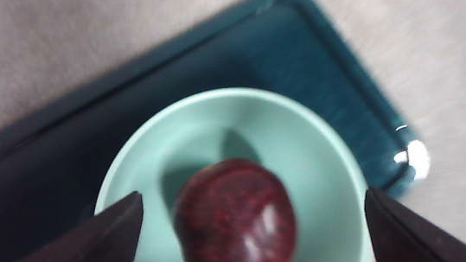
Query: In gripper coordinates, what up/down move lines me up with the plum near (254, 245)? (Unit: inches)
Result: 1.7 down
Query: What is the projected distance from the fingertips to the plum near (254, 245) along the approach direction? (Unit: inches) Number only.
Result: 1.2
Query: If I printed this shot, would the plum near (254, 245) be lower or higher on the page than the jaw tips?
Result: lower
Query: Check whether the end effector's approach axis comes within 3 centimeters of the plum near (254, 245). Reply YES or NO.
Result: NO
